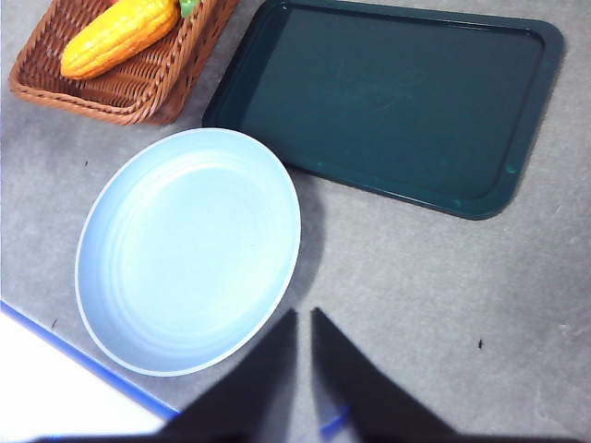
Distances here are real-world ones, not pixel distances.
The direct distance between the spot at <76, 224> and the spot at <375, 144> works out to 11 inches.
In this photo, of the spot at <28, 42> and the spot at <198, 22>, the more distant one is the spot at <28, 42>.
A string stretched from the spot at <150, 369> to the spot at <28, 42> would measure 14 inches.
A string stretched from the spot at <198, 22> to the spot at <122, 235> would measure 8 inches.
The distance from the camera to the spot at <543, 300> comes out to 10 inches.
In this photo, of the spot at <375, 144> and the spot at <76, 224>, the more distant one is the spot at <76, 224>.
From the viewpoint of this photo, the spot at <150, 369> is 11 inches away.
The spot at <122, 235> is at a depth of 15 inches.
